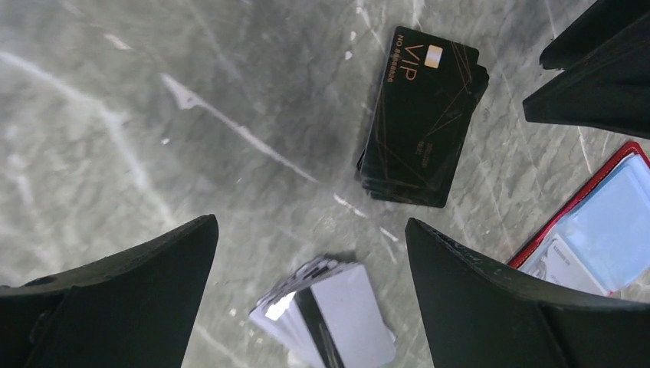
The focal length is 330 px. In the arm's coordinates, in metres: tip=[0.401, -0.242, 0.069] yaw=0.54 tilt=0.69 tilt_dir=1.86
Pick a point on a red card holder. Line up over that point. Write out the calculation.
Red card holder: pixel (630, 149)
Where the gripper would land: (296, 195)
Error right in the image ≈ 0.245 m
Error up in the image ≈ 0.025 m
Image right, in the arm's axes = (cos(yaw), sin(yaw)) = (cos(0.54), sin(0.54)) = (0.858, 0.514)
Image up, in the arm's axes = (-sin(yaw), cos(yaw)) = (-0.514, 0.858)
Move = error right × image right + error up × image up = 0.245 × (0.858, 0.514) + 0.025 × (-0.514, 0.858) = (0.197, 0.147) m
New position = tip + move = (0.401, -0.242) + (0.197, 0.147) = (0.598, -0.095) m
Length of the move = √(0.197² + 0.147²) = 0.246 m
Lined up to begin with (within 0.02 m)? 0.246 ≥ 0.02, so no
